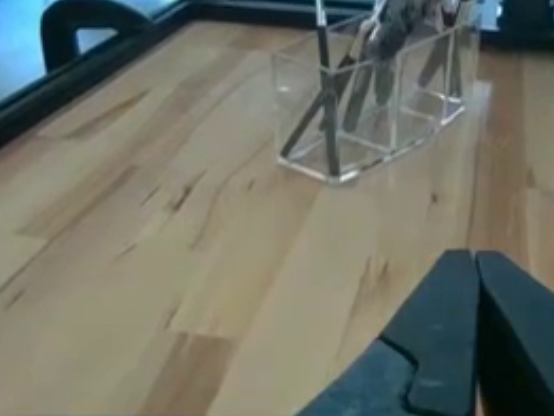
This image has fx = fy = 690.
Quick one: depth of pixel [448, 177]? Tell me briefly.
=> 17.9 in, roughly.
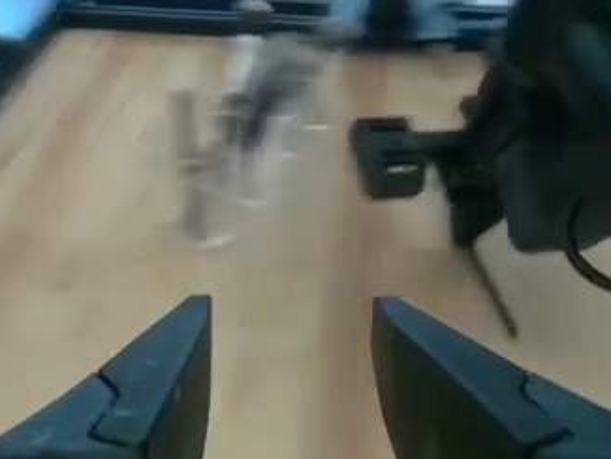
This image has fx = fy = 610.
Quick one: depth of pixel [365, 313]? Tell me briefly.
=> 15.6 in, roughly.
